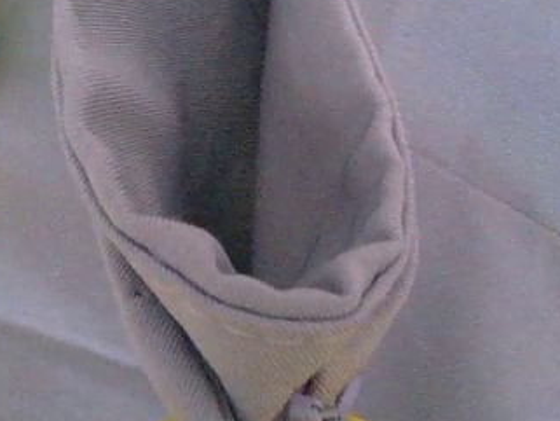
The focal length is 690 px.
The spot at pixel (442, 355) is how far from the camera?

15.8 centimetres.

camera to the spot at pixel (311, 411) distance pls

7.7 centimetres.

Is the spot at pixel (67, 194) located more distant from the camera compared to the spot at pixel (222, 4)?

Yes.

I'm wondering how far the spot at pixel (524, 173) is from the spot at pixel (290, 343).

11.6 centimetres.

Am I right that the spot at pixel (454, 290) is closer to the camera than the spot at pixel (290, 343), or not?

No.

Report the depth value at the spot at pixel (524, 173).

16.5 centimetres.

